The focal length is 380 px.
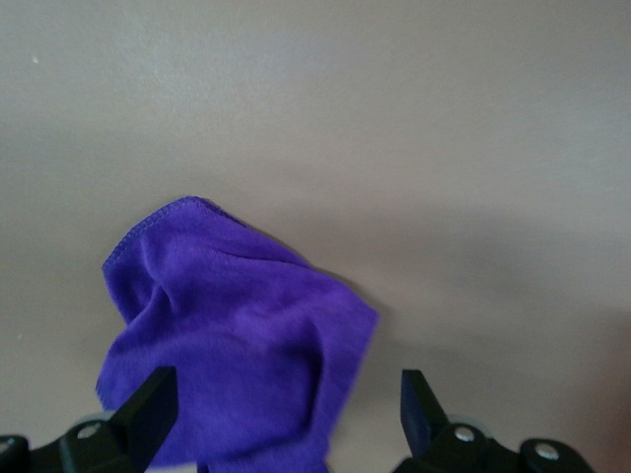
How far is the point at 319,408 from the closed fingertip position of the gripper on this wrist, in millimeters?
42

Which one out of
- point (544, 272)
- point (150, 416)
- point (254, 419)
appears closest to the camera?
point (150, 416)

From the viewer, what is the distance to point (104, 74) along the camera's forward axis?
0.206 meters

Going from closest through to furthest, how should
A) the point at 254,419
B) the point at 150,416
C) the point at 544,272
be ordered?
1. the point at 150,416
2. the point at 254,419
3. the point at 544,272

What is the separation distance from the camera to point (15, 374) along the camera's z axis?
0.821 feet

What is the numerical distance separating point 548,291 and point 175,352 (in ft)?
0.704

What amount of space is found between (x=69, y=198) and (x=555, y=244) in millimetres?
282

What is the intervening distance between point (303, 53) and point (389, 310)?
152mm

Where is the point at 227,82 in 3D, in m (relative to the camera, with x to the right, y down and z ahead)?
(-0.049, -0.084, 0.204)

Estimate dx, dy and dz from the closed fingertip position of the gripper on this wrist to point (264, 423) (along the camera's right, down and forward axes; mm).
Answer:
(-17, 36, 32)

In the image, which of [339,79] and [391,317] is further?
[391,317]

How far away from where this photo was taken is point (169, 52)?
202 millimetres

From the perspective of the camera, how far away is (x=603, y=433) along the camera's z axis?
0.237 m

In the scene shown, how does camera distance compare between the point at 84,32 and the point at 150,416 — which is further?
the point at 84,32

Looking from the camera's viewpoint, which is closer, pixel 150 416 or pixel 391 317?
pixel 150 416

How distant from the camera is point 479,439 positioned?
101 mm

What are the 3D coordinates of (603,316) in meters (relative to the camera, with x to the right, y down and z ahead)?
(0.167, 0.046, 0.221)

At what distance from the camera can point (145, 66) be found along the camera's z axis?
204mm

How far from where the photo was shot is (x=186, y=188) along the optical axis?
218 millimetres

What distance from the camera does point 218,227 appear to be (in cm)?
20.6

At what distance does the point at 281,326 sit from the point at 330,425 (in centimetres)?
5.7

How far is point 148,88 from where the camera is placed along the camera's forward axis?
0.677 feet

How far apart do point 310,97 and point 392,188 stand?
2.63 inches

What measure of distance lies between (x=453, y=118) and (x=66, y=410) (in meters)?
0.305

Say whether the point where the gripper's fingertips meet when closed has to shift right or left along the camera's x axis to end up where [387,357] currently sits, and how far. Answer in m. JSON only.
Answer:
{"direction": "right", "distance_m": 0.054}

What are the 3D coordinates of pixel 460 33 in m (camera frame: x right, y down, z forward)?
(0.073, -0.105, 0.193)

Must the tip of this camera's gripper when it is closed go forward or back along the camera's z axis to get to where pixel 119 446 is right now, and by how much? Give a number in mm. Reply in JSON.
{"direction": "back", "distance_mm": 58}
